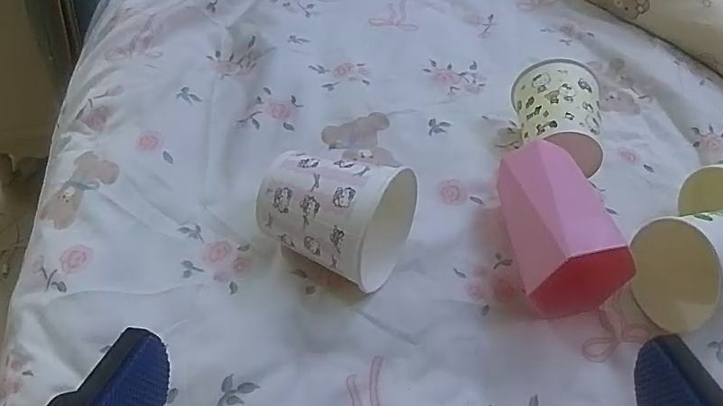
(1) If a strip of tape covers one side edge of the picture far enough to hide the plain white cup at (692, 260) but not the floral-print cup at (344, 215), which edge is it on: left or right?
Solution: Right.
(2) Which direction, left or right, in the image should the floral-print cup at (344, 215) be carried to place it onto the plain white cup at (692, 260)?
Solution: Right.
